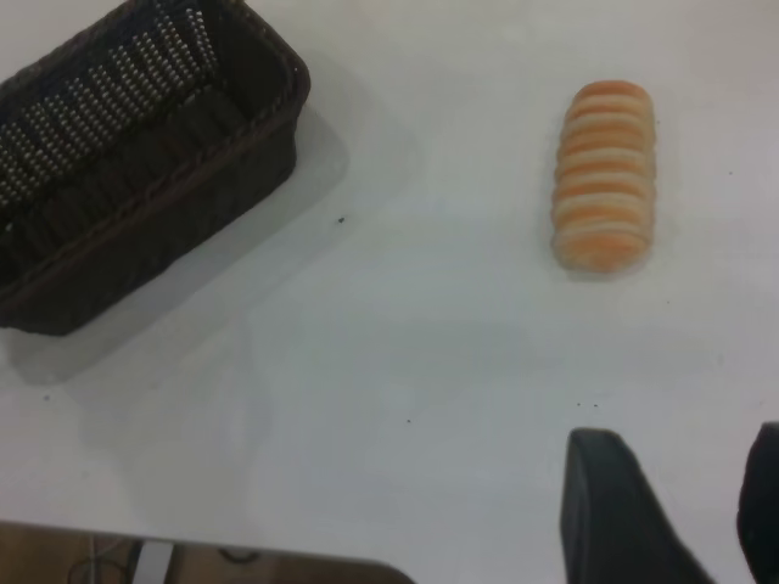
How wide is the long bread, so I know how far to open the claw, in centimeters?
6.3 cm
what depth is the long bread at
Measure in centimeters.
47.7 cm
